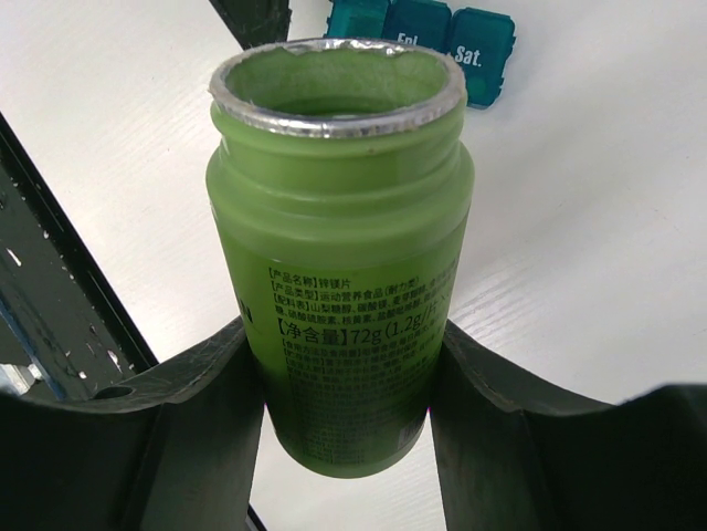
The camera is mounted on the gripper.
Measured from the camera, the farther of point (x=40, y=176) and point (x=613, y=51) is point (x=40, y=176).
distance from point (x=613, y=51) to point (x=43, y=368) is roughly 0.386m
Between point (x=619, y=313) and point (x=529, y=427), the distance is 0.202m.
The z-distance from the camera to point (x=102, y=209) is 0.265m.
